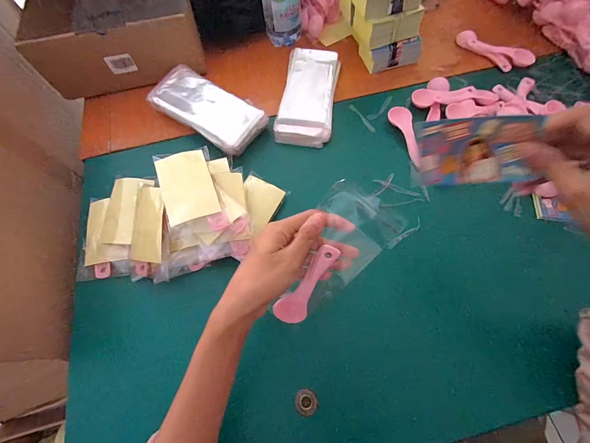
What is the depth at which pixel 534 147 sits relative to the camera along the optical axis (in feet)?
0.742

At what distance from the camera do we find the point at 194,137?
46.4 cm

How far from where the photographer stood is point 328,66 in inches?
19.68

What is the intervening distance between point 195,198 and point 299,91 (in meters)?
0.267

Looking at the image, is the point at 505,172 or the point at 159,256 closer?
the point at 505,172

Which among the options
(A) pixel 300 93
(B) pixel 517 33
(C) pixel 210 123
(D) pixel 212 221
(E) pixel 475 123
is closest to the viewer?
(E) pixel 475 123

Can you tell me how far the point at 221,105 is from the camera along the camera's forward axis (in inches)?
17.68

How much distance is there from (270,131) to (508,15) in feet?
1.737

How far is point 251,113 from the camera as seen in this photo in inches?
17.13

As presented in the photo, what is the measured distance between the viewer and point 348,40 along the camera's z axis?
0.560 m

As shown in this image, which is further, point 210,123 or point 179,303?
point 210,123

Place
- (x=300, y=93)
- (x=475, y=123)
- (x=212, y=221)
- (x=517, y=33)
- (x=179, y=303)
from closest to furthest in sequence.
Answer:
(x=475, y=123), (x=212, y=221), (x=179, y=303), (x=300, y=93), (x=517, y=33)

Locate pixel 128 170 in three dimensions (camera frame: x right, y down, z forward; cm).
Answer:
(-25.7, -7.9, 44.1)

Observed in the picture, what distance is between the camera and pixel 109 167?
44.8 cm

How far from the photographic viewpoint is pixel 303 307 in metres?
0.306

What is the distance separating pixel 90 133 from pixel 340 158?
1.363ft

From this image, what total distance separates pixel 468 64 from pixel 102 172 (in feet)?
2.104

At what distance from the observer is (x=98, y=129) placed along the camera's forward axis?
0.479 meters

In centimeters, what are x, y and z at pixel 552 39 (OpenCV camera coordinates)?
(45.9, -32.4, 51.2)

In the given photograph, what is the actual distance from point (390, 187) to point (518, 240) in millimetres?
160

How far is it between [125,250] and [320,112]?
35.0 centimetres

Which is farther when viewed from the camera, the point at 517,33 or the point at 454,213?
the point at 517,33

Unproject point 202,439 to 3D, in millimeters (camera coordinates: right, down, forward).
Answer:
(-76, 180, 237)
